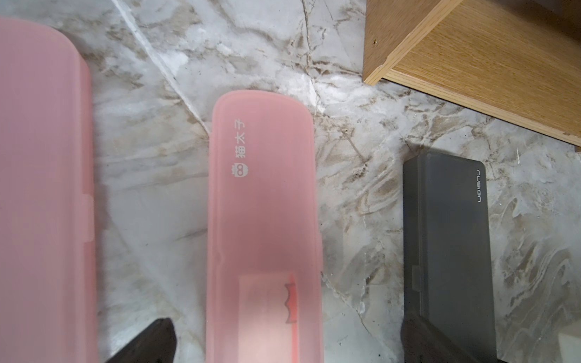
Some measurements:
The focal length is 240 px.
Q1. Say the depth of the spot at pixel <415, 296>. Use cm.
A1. About 18.1 centimeters

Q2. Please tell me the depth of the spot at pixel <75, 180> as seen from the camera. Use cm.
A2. About 13.6 centimeters

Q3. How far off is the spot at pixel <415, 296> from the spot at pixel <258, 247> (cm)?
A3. About 13.0 centimeters

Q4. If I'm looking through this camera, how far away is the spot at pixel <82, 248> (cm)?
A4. About 13.0 centimeters

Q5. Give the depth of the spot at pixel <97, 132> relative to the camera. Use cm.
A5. About 15.2 centimeters

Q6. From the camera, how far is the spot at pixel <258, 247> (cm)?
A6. About 15.0 centimeters

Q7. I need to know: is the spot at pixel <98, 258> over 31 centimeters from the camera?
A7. No

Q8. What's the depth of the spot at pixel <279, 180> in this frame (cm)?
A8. About 16.2 centimeters

